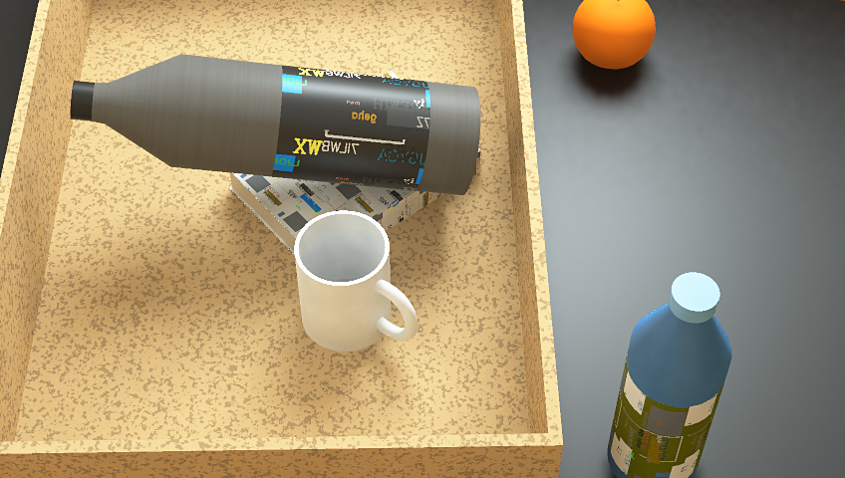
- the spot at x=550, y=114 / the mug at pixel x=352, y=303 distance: 311 millimetres
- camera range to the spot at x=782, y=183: 1208 millimetres
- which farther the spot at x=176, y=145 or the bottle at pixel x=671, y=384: the spot at x=176, y=145
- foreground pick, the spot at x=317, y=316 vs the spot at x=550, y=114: the spot at x=317, y=316
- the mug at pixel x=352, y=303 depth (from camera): 1048 millimetres
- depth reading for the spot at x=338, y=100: 1081 millimetres
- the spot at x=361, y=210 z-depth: 1148 millimetres
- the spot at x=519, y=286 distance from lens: 1130 millimetres
